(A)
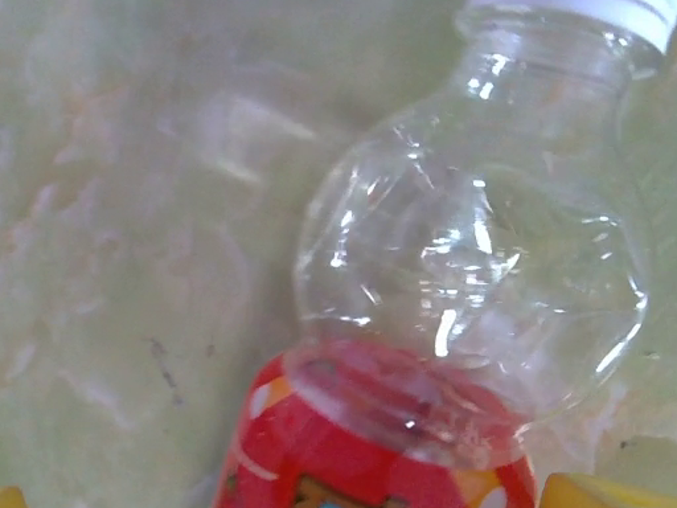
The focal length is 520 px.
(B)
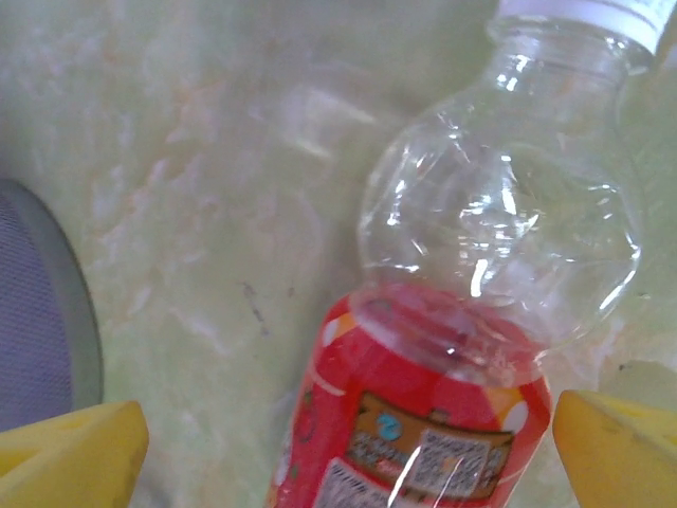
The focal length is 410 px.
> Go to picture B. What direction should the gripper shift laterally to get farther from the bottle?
left
